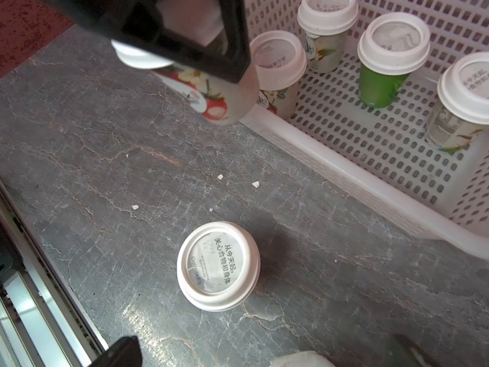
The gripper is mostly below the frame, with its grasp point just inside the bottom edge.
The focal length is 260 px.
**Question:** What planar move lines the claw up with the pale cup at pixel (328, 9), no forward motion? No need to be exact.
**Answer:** 8 cm to the right, then 14 cm up

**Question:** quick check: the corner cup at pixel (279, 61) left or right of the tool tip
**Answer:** Right

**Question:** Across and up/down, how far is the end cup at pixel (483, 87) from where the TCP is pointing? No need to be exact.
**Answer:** 22 cm to the right, then 7 cm up

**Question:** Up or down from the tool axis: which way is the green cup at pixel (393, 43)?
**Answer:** Up

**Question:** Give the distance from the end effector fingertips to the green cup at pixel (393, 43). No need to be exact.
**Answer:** 32 cm

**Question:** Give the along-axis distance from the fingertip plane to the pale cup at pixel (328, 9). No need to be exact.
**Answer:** 32 cm

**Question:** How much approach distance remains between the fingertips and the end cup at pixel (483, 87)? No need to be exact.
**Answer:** 21 cm

